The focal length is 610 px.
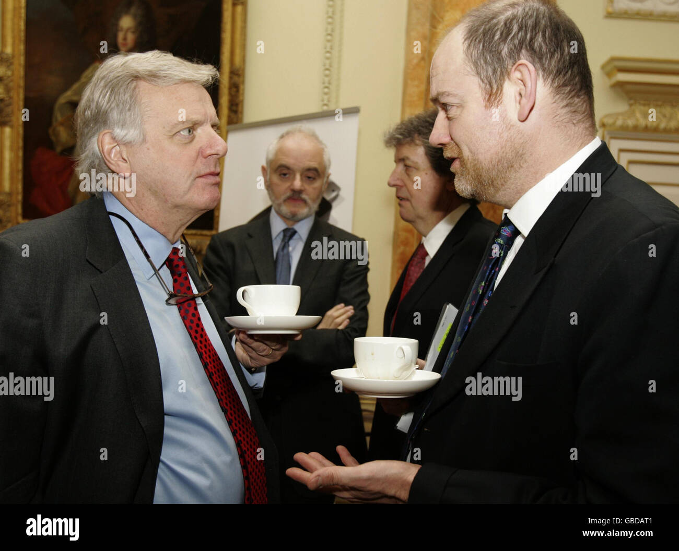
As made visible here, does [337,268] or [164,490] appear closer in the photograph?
[164,490]

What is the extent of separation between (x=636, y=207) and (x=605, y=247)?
0.12 metres

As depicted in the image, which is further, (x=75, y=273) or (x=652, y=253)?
(x=75, y=273)

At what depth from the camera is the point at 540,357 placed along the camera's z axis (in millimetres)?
1345

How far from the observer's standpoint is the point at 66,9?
4.95 m

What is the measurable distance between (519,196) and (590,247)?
33 cm

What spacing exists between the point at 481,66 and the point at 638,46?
394 cm

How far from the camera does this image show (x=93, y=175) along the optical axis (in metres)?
1.88

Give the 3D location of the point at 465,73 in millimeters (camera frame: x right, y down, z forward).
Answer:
(336, -540, 1631)

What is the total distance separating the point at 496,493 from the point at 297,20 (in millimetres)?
4562

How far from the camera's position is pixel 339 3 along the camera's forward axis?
4977 mm

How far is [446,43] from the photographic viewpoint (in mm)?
1703

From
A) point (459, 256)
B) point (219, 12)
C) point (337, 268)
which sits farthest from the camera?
point (219, 12)

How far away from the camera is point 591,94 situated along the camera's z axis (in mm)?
1563

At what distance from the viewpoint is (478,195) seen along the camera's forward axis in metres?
1.72

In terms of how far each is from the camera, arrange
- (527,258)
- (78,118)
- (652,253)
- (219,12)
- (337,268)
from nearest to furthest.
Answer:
(652,253) → (527,258) → (78,118) → (337,268) → (219,12)

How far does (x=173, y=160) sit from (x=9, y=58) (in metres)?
4.06

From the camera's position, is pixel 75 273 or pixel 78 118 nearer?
pixel 75 273

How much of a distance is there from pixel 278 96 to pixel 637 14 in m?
2.90

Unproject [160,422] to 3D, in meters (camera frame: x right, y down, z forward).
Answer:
(-0.46, 0.37, 1.55)

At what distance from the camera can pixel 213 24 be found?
16.1 feet

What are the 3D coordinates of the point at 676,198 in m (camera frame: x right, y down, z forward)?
(2.67, -0.61, 4.83)

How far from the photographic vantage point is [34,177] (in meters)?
5.07
